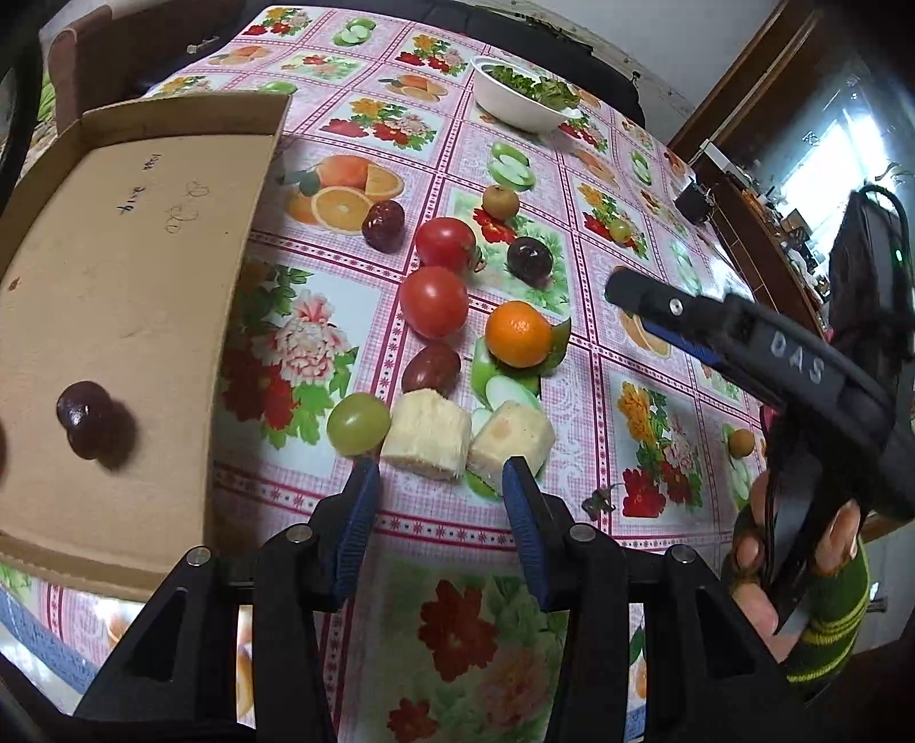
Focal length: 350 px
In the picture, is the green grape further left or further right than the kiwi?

Left.

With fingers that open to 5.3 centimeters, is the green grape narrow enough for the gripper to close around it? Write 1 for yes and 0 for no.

1

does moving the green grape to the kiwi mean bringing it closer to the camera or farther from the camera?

Farther.

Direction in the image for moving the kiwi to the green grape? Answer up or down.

Down.

